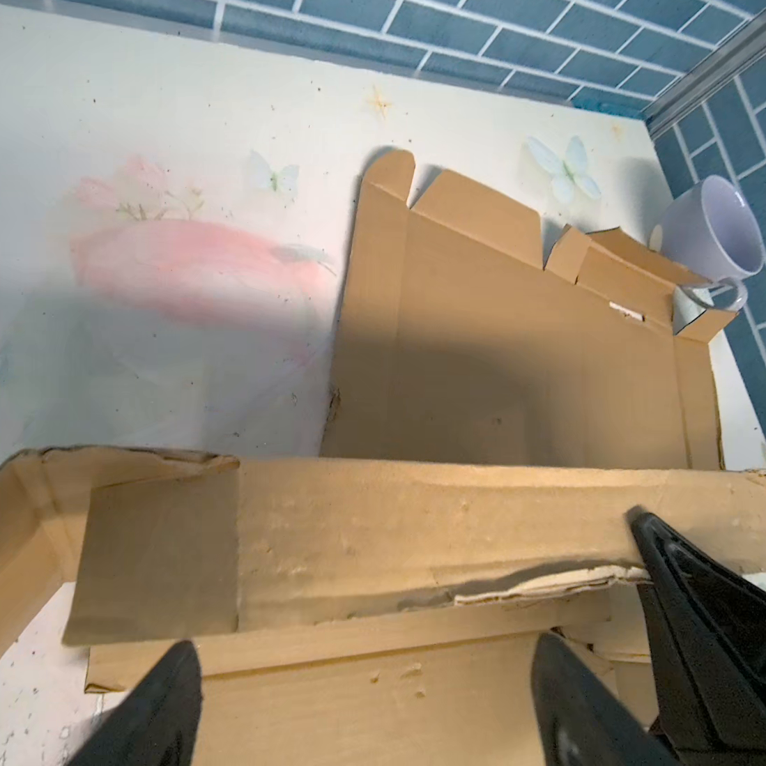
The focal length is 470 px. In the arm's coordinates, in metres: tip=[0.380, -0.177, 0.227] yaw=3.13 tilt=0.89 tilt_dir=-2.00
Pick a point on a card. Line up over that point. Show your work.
Card: pixel (399, 530)
Going straight down, the gripper lands at: (278, 626)
Offset right in the image ~ 0.043 m
Offset up in the image ~ 0.025 m
Image right, in the arm's axes = (cos(yaw), sin(yaw)) = (cos(3.13), sin(3.13)) = (-1.000, 0.012)
Image up, in the arm's axes = (-sin(yaw), cos(yaw)) = (-0.012, -1.000)
Move = offset right * image right + offset up * image up = 0.043 * (-1.000, 0.012) + 0.025 * (-0.012, -1.000) = (-0.043, -0.024) m
Target = tip + move = (0.380, -0.177) + (-0.043, -0.024) = (0.337, -0.201) m
Length of the move = sqrt((-0.043)**2 + (-0.024)**2) = 0.049 m
Lined up to begin with (within 0.02 m)? 0.049 >= 0.02, so no
